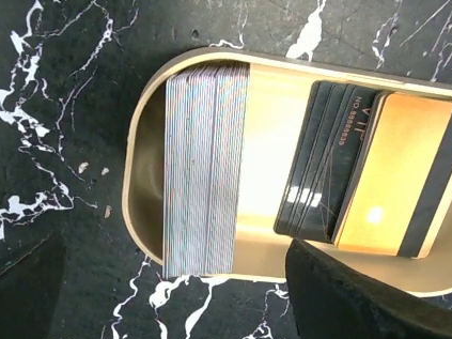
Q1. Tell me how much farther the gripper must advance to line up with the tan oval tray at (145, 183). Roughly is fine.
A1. About 0.06 m.

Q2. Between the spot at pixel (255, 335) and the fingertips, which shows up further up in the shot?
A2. The fingertips.

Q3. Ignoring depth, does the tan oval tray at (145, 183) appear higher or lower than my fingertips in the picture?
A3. Higher.

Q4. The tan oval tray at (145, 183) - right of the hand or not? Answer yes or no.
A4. No.

